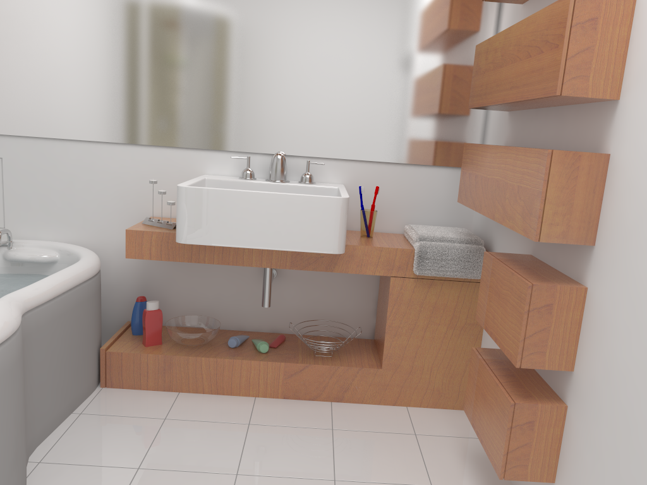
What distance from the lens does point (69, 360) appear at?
7.07 feet

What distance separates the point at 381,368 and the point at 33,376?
1.35 meters

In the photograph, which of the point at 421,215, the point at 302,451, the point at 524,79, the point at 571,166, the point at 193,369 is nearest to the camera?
the point at 571,166

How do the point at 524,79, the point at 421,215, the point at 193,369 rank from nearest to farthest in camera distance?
the point at 524,79, the point at 193,369, the point at 421,215

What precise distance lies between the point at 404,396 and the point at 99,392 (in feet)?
4.31

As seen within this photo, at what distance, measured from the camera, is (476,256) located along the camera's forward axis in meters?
2.31

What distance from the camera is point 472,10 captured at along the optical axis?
2478mm

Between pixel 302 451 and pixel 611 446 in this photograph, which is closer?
pixel 611 446

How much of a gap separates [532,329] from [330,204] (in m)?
0.87

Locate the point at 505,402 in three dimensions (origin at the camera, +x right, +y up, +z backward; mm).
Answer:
(530, -466, -1631)

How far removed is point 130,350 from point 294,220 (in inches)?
38.2

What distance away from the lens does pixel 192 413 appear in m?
2.28

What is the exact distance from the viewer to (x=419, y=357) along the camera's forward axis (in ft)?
7.95

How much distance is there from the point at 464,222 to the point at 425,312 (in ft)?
1.78

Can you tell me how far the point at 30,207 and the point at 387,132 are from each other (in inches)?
67.6

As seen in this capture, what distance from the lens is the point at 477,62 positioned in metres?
2.18

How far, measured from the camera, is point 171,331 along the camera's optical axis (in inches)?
96.9

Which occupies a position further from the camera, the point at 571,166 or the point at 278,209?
the point at 278,209

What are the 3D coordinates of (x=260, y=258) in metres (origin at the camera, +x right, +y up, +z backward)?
(-0.26, -0.07, -2.33)

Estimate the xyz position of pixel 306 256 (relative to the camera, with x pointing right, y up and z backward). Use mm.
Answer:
(-70, -57, -2332)

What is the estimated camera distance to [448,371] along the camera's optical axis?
2436 millimetres

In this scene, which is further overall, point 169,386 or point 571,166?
point 169,386

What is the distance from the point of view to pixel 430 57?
2.52m
